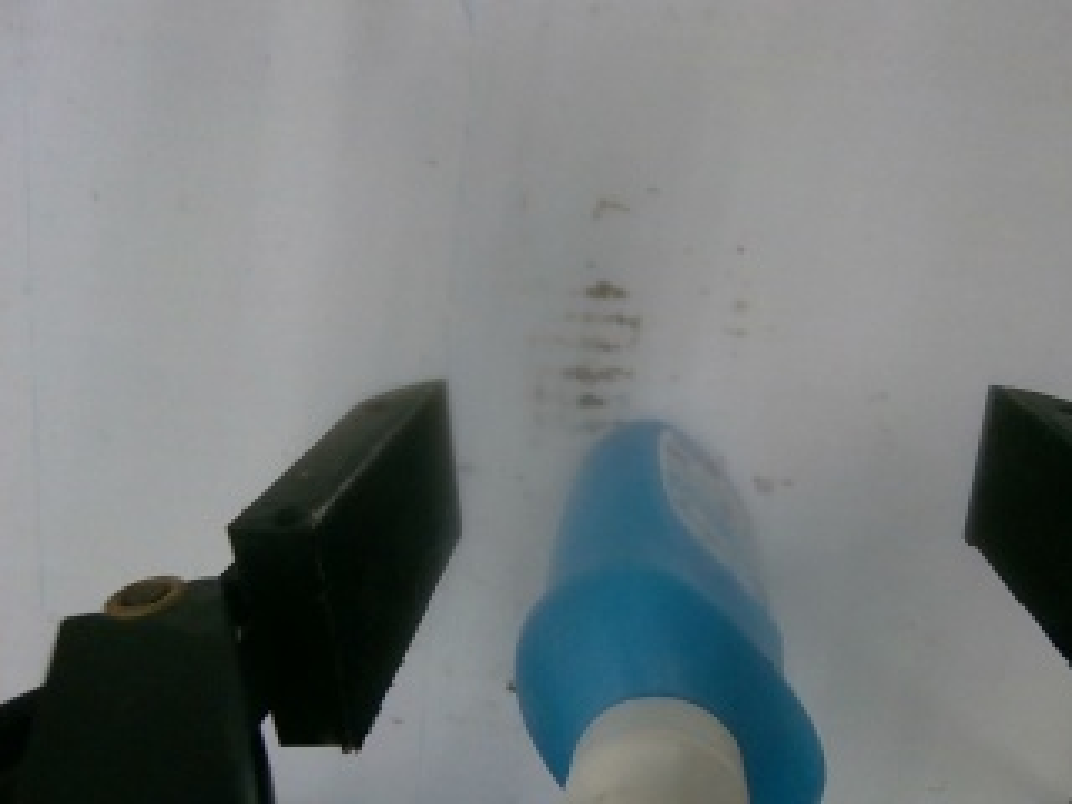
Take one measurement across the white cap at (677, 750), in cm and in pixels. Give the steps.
Actual size ≈ 2.8 cm
Edges: (577, 750), (738, 750)
Size in the image = 738 - 577 = 161 px
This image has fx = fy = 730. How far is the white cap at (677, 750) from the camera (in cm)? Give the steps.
Depth = focal length · actual size / size in the image = 730 · 2.8 / 161 = 12.7 cm
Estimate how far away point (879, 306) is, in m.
0.290
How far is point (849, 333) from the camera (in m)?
0.292
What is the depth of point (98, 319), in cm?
30.1
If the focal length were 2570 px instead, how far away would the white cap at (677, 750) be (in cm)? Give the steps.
Depth = focal length · actual size / size in the image = 2570 · 2.8 / 161 = 44.7 cm
